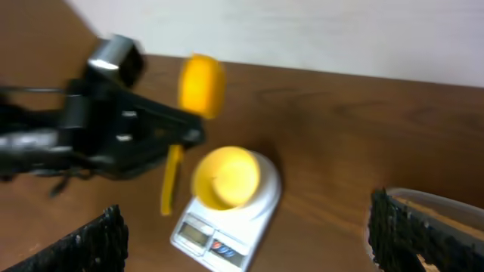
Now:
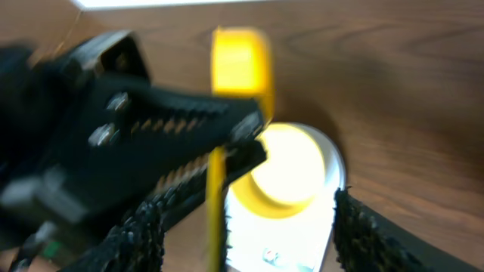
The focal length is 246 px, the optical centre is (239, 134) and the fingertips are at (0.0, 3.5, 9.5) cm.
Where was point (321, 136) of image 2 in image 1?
[265, 161]
